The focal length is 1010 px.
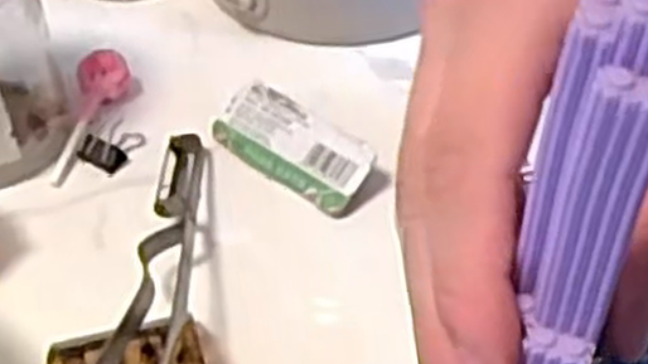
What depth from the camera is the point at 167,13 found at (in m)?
0.55

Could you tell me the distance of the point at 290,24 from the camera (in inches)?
20.39

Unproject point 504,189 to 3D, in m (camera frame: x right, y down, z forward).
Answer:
(0.035, 0.001, 0.194)

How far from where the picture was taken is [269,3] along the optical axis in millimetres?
514

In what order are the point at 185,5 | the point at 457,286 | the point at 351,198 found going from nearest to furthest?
1. the point at 457,286
2. the point at 351,198
3. the point at 185,5

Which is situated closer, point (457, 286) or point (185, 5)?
point (457, 286)

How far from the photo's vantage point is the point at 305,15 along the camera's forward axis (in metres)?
0.52

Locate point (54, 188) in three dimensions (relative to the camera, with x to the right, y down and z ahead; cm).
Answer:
(-11.5, 0.3, 45.0)

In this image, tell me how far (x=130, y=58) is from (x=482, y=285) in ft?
1.16

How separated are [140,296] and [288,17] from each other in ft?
0.65

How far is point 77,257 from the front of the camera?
16.70 inches

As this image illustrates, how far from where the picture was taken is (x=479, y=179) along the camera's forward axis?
0.634ft

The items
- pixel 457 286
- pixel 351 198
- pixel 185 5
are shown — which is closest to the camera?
pixel 457 286

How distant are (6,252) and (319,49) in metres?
0.18

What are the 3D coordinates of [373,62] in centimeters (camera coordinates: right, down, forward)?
(2.6, -6.0, 51.0)

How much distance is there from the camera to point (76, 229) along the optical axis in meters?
0.43

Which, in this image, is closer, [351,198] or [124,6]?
[351,198]

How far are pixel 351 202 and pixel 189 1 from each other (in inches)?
7.21

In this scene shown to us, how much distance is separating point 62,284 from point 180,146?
8.6cm

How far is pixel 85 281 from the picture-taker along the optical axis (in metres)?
0.41

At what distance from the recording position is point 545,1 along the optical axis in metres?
0.19

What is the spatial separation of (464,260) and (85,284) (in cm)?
25.1

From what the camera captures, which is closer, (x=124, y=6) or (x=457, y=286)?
(x=457, y=286)
